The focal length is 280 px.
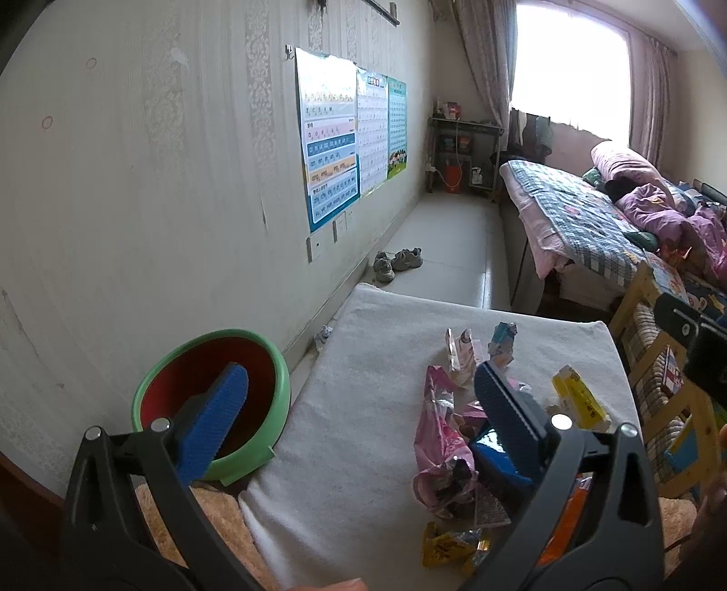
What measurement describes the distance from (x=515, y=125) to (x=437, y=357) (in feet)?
9.106

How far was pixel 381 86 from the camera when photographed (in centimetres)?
110.1

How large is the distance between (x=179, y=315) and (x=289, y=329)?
1.428 feet

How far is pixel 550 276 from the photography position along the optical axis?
2.152 ft

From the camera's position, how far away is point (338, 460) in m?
0.272

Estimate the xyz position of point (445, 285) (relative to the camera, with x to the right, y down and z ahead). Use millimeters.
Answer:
(396, 0, 1303)

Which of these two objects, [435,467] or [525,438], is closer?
[525,438]

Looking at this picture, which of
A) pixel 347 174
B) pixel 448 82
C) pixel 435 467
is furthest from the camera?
pixel 448 82

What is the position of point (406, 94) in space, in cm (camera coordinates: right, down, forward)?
(28.3, -122.0, 146.9)

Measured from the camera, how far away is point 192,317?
504 mm

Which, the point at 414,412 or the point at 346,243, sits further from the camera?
the point at 346,243

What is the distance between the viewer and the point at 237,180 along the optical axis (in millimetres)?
541

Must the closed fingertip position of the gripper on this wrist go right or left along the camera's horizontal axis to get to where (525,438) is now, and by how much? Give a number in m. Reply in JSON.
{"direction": "right", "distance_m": 0.049}

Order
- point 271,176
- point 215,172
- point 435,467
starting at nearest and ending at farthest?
1. point 435,467
2. point 215,172
3. point 271,176

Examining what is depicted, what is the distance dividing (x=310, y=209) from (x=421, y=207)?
1.520 m

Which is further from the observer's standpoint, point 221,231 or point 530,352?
point 221,231

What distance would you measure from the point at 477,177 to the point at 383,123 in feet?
5.103

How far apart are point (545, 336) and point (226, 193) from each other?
68.4cm

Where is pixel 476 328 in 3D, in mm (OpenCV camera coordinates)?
(192, 73, 440)

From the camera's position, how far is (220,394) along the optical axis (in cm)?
8.1

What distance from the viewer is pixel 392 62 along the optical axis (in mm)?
1150

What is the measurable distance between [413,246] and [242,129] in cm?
126.0

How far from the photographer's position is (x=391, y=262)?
1.390 metres

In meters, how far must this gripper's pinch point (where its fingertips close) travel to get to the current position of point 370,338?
0.303

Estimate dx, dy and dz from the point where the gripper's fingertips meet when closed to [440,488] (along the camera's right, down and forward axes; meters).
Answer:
(0.055, 0.107, 0.021)

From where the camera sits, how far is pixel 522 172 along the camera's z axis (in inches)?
58.31

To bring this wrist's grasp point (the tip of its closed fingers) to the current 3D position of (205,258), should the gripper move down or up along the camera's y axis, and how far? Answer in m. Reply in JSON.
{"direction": "up", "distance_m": 0.089}
